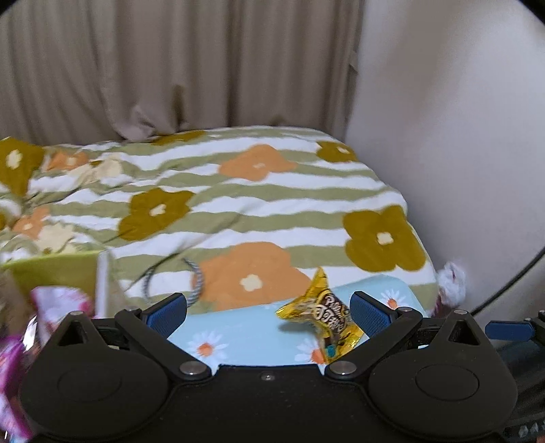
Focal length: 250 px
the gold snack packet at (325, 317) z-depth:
10.7 inches
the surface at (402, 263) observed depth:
24.7 inches
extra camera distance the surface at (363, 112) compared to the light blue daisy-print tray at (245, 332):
31.5 inches
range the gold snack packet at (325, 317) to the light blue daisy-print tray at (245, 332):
4.2 inches
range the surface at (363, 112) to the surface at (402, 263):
33.8 inches
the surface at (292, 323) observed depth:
12.8 inches
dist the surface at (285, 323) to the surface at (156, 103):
44.0 inches
